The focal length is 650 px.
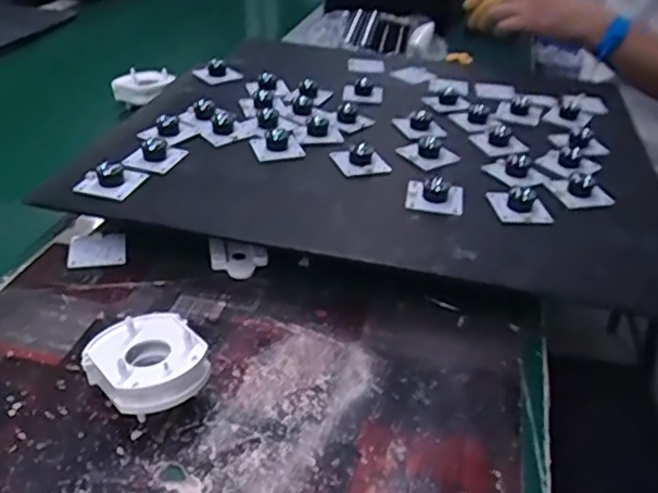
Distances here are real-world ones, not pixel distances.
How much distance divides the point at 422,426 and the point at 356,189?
224 millimetres

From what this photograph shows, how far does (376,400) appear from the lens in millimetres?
399

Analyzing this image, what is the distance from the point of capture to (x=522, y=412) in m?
0.399

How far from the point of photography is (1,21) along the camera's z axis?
98.7 centimetres

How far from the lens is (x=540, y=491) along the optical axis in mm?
356

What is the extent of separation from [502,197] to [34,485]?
1.276 ft

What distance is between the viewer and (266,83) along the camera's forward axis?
2.340 ft

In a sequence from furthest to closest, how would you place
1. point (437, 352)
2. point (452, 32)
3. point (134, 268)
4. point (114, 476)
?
point (452, 32)
point (134, 268)
point (437, 352)
point (114, 476)

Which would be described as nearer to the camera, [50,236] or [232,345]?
[232,345]

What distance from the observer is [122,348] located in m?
0.385

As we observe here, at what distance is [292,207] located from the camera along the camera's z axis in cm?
50.6

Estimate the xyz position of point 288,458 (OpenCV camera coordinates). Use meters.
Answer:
(-0.023, 0.118, 0.360)

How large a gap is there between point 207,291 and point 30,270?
0.450ft

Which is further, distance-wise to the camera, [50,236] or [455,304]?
[50,236]

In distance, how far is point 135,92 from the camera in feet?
2.437

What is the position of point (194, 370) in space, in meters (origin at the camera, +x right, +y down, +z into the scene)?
(-0.077, 0.071, 0.371)

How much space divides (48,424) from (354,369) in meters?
0.185

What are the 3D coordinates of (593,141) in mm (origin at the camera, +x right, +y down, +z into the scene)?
(258, -102, 635)

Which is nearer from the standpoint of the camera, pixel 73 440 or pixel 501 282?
pixel 73 440

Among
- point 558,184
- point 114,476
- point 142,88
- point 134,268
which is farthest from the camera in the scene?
point 142,88

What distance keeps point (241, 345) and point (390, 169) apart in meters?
0.219

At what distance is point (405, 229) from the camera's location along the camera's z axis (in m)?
0.488

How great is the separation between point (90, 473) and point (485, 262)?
29.1cm
